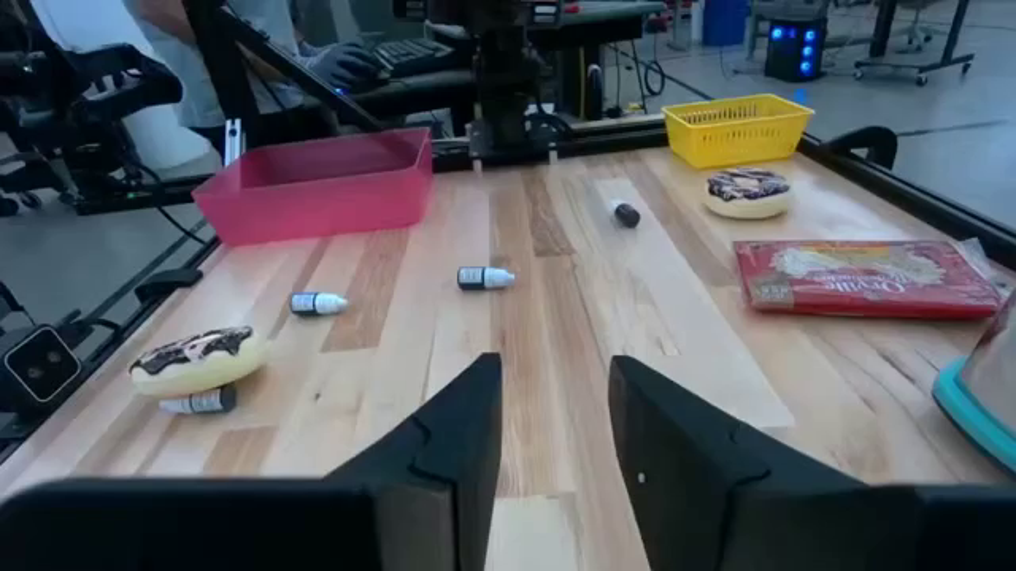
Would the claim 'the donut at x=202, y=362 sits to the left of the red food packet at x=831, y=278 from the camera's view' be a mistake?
no
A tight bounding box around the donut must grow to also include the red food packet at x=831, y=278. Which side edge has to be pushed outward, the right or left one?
right
